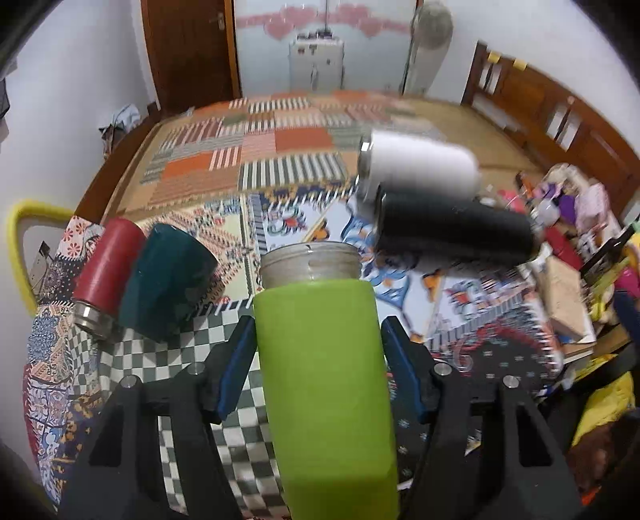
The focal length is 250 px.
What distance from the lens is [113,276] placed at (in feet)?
0.574

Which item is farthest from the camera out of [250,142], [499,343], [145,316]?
[250,142]

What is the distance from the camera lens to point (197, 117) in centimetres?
92.0

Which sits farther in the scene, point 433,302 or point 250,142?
point 250,142

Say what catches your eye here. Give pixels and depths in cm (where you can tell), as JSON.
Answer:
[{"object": "red flask", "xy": [102, 272]}, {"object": "black flask", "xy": [452, 228], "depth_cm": 20.3}, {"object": "lime-green cup", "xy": [324, 372], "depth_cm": 8.9}, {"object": "patchwork bed mat", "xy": [279, 152], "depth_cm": 69.6}, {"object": "dark teal cup", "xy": [168, 280], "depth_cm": 15.8}]

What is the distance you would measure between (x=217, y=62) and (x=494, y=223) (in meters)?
2.685

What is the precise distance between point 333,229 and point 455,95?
184.2 centimetres

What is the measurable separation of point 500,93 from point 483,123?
253mm

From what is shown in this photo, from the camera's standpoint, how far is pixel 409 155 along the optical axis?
0.224 meters

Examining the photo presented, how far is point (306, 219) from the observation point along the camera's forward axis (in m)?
0.275

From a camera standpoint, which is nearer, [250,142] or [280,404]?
[280,404]

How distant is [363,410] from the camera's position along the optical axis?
3.43 inches

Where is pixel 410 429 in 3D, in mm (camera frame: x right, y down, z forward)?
(68, 131, 144)

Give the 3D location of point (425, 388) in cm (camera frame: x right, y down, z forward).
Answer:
(3.4, 4.2, 6.6)

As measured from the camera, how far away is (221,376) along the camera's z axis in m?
0.072

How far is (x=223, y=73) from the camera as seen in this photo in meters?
1.805

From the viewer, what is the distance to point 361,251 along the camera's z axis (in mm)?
248

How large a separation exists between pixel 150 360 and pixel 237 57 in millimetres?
2094
